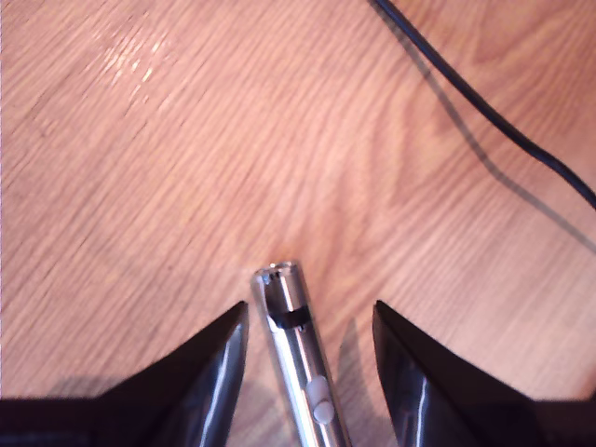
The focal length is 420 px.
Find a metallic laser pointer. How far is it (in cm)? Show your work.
Location: (296, 358)
Edges: (277, 364), (322, 352)
Apparent size = √((322 − 277)² + (364 − 352)²) = 47 px
Actual size ≈ 1.6 cm
Distance from the camera = focal length × actual size / apparent size = 420 × 1.6 / 47 = 14.3 cm
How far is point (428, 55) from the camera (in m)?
0.166
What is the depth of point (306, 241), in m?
0.156
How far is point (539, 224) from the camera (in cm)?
19.0
